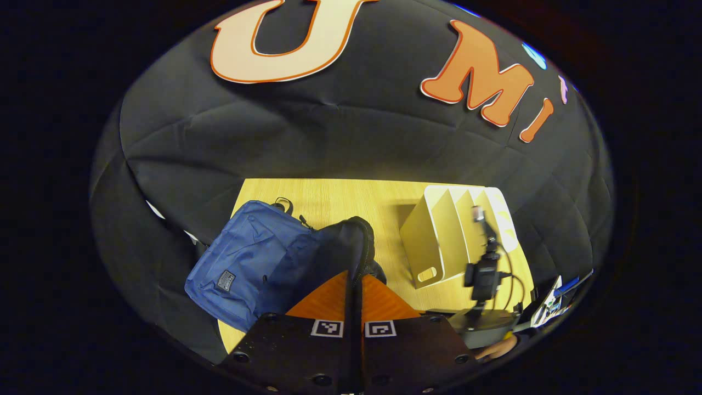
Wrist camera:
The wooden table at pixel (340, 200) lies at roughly 57.2 centimetres from the camera.
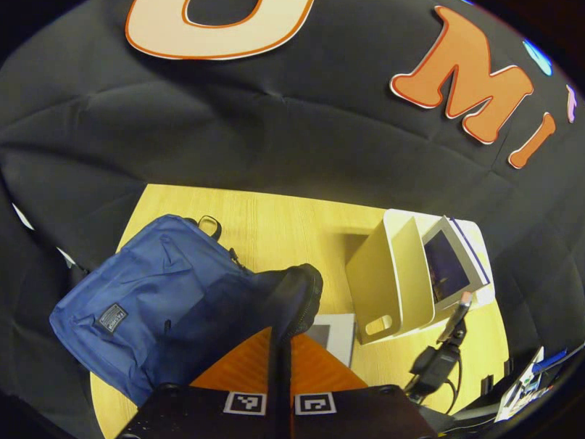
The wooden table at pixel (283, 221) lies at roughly 58.5 centimetres from the camera.
